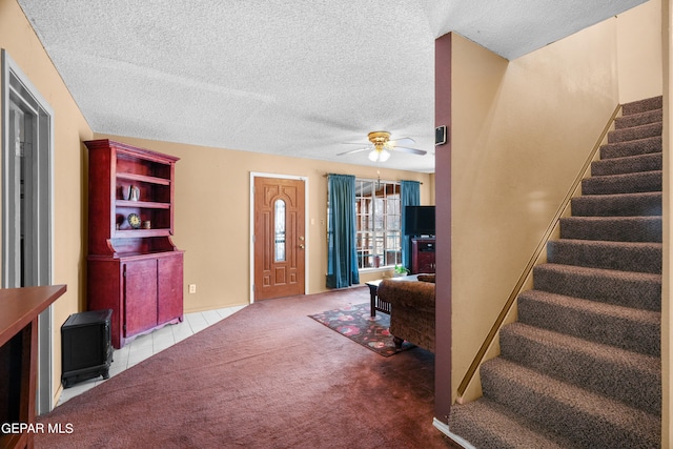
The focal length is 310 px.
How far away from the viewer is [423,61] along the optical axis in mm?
2230

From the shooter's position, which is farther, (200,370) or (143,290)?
(143,290)

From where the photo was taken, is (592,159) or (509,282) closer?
(509,282)

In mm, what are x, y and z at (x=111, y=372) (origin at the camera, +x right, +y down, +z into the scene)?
(-1952, 1289, 2682)

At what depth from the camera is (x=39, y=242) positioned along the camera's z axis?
6.81 ft

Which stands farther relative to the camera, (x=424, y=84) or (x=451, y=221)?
(x=424, y=84)

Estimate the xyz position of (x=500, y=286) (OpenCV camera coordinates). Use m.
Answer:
(1.18, 0.45, 2.22)

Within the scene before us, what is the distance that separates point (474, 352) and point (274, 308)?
3231mm

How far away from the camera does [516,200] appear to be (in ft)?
7.61

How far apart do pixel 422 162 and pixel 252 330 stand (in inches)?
167

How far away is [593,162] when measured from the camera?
300 cm

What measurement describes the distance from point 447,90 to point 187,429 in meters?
2.69

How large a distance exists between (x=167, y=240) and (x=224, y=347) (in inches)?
63.8

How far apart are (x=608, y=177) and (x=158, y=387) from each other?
4.20 metres

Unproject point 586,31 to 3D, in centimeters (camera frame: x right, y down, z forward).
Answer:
(251, -195, 310)

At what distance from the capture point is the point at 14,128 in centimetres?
176

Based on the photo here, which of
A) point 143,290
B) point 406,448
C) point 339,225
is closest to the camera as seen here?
point 406,448

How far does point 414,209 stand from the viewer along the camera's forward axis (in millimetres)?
6641

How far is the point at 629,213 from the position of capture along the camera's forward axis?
244 centimetres

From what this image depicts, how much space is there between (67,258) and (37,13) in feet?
6.02

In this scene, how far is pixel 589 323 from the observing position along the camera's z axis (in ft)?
6.18

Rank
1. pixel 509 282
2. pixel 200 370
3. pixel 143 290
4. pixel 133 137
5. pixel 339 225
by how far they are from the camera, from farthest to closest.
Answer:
pixel 339 225 → pixel 133 137 → pixel 143 290 → pixel 200 370 → pixel 509 282

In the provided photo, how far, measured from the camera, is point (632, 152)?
2.88 m
